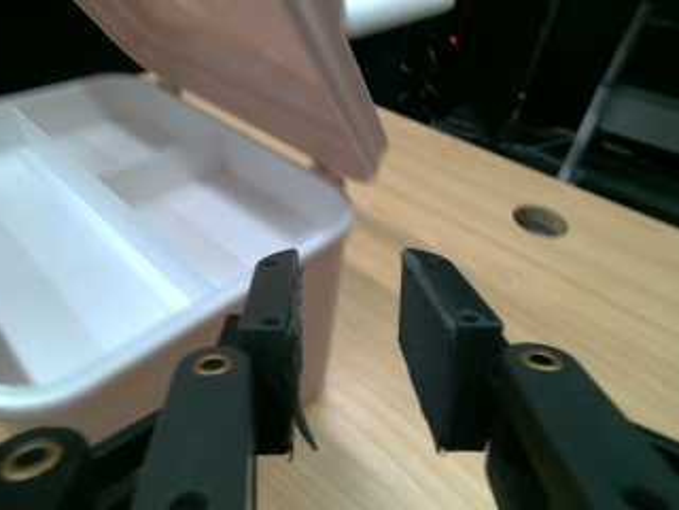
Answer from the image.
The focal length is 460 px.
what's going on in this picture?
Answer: a robot gripper is held open over a wooden table, next to an open plastic box with divided compartments and nothing in them.
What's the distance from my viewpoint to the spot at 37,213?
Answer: 223 mm
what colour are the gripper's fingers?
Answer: black
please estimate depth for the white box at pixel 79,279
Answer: 192 mm
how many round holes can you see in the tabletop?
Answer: just one
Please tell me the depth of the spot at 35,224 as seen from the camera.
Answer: 216 mm
